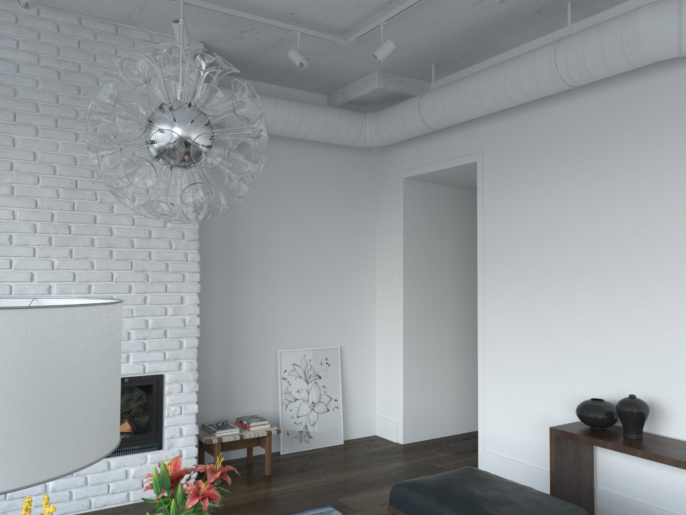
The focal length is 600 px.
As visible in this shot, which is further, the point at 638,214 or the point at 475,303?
the point at 475,303

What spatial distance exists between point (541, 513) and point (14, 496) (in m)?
3.04

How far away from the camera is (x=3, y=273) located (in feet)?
11.8

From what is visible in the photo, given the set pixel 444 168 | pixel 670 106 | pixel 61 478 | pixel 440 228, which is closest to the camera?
pixel 670 106

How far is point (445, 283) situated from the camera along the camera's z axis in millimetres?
5789

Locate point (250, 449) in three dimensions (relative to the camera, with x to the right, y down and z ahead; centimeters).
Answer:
(-75, 157, 486)

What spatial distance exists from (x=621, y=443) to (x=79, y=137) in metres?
3.73

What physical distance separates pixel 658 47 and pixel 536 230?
1.45 meters

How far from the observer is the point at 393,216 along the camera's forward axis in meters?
5.64

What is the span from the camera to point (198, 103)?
5.44 ft

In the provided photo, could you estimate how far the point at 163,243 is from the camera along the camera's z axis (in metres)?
4.14

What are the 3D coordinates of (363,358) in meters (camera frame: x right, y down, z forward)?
(0.20, 0.97, 5.73)

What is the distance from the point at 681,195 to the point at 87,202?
3616mm

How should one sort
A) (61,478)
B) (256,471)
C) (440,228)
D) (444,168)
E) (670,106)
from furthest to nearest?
(440,228)
(444,168)
(256,471)
(61,478)
(670,106)

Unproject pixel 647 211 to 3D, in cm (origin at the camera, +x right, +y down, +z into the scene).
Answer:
(181, -27, 355)

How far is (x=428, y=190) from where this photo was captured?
5.71 metres

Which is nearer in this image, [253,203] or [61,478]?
[61,478]

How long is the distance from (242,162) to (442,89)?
306 centimetres

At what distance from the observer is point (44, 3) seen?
374 cm

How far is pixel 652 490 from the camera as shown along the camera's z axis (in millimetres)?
3489

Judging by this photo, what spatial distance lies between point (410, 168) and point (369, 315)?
145 centimetres

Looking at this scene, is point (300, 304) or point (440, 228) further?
point (440, 228)

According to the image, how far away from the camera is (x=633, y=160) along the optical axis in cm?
363
